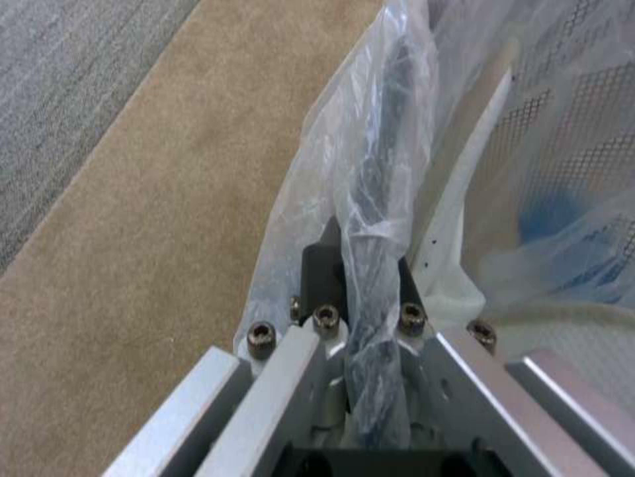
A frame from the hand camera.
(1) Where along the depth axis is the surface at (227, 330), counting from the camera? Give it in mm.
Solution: 428 mm
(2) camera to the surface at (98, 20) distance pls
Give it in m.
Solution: 0.618 m
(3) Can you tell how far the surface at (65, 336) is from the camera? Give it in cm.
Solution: 40.1 cm
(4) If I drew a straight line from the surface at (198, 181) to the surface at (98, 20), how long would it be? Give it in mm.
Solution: 361 mm
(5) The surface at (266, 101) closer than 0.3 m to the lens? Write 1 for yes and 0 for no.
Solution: 0
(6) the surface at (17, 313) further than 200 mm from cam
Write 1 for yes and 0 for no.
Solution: 1
